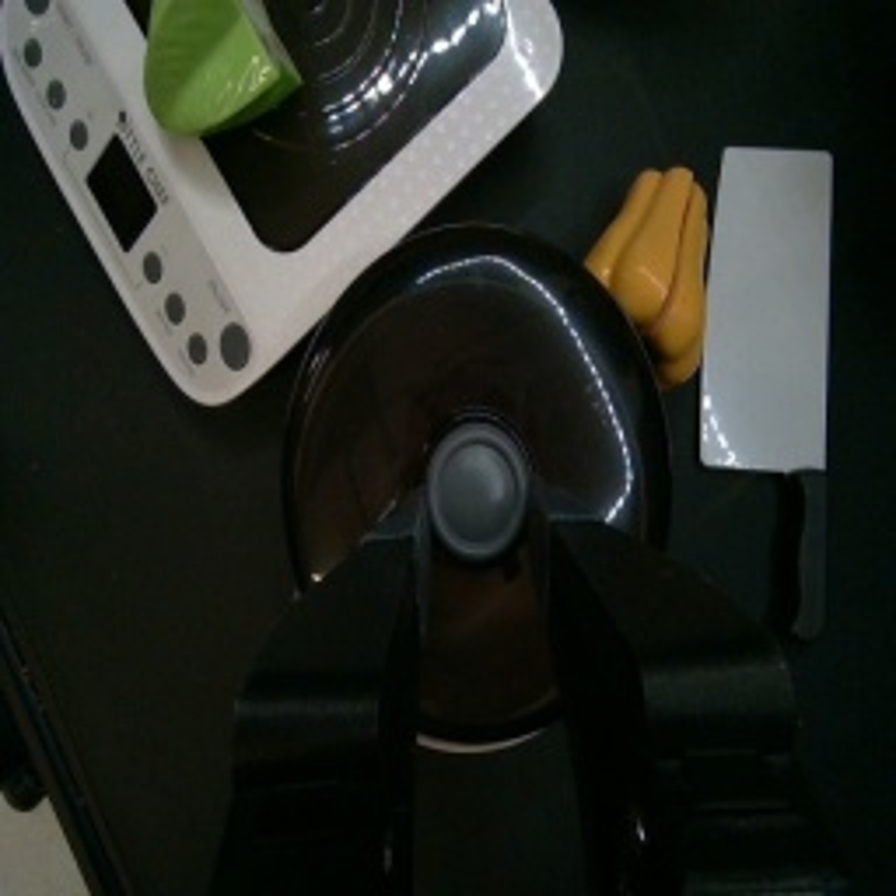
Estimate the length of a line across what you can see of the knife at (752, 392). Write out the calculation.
True span ≈ 5.3 cm
Edges: (701, 391), (823, 394)
Span in the image = √((823 - 701)² + (394 - 391)²) = 122 px
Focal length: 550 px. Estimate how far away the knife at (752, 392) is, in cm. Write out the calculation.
Distance = focal length · true span / span in the image = 550 · 5.3 / 122 = 23.9 cm
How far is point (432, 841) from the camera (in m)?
0.24
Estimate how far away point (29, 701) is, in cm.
25.1
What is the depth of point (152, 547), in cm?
24.7
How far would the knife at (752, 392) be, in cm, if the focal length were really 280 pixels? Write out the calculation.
Distance = focal length · true span / span in the image = 280 · 5.3 / 122 = 12.2 cm
